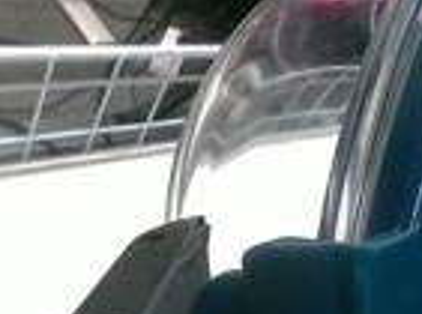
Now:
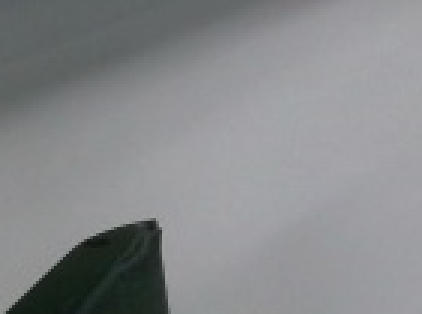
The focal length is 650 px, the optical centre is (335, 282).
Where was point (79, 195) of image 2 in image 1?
out of view
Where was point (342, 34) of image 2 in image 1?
out of view
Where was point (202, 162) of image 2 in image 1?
out of view
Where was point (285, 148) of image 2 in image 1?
out of view
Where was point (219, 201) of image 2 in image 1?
out of view
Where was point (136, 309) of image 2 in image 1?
on the gripper
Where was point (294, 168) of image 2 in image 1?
out of view
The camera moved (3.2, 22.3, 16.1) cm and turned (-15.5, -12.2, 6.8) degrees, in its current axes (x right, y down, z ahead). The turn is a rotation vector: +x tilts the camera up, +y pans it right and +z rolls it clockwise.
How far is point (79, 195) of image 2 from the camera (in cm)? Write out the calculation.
In image 1: out of view, so can't triangulate
Depth ≈ 18.0 cm
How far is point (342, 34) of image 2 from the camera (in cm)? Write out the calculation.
In image 1: out of view, so can't triangulate
Depth ≈ 23.4 cm
